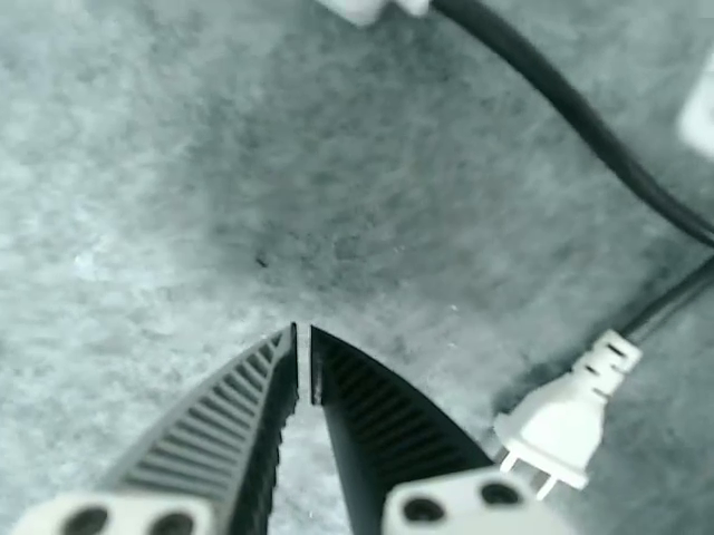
the plug at pixel (558,427) observed depth (m): 0.125
more remote of the point at (310,177) and the point at (21,336): point at (21,336)
depth reading for the point at (511,269) (m): 0.124
